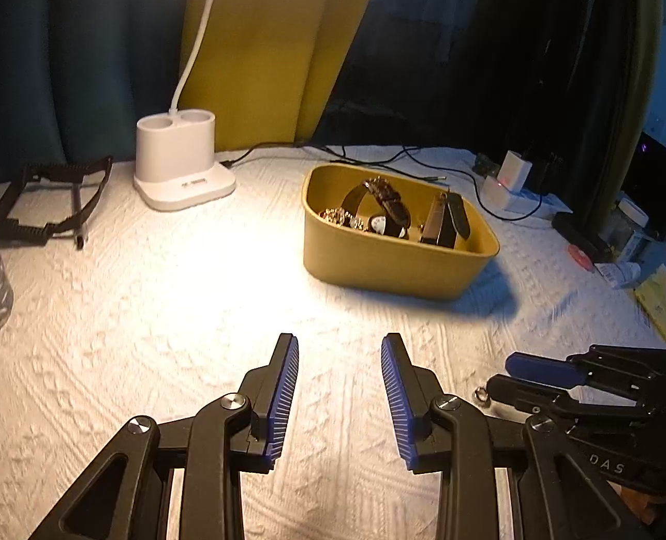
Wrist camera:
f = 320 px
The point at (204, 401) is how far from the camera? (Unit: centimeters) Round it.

15

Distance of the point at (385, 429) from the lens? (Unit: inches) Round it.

6

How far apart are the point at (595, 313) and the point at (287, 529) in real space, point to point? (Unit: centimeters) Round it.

39

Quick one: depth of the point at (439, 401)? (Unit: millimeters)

79

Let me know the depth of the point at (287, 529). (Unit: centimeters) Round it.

11

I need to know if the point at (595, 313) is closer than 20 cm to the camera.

No

